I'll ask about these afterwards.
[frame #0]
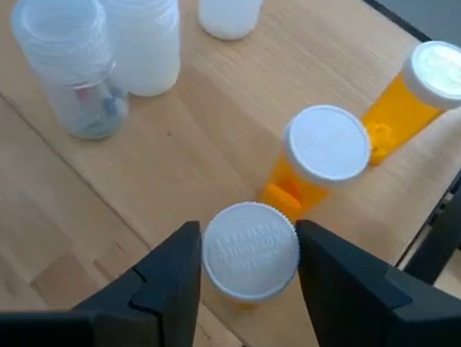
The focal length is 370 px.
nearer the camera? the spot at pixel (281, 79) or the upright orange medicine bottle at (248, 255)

The upright orange medicine bottle at (248, 255)

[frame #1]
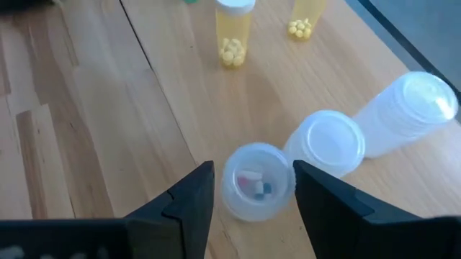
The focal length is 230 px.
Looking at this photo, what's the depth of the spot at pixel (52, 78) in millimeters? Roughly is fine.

Approx. 353 mm

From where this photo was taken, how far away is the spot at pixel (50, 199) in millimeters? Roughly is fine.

Approx. 286 mm

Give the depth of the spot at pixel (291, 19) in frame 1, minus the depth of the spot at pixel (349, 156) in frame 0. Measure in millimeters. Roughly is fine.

88 mm

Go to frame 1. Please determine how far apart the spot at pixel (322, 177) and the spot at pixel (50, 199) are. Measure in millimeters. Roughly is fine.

Approx. 338 mm

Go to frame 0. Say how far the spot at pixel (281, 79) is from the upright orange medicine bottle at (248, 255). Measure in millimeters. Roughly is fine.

Approx. 129 mm

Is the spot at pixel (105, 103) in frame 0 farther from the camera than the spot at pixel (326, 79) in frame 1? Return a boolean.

False

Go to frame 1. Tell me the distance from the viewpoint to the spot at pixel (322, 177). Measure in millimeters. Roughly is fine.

Approx. 85 mm

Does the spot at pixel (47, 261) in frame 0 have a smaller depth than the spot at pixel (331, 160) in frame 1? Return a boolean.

False

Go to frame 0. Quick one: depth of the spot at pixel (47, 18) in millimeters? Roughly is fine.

Approx. 122 mm

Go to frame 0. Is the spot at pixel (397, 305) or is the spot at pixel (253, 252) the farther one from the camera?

The spot at pixel (253, 252)

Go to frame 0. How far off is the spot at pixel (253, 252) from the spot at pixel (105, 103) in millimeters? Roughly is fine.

Approx. 97 mm

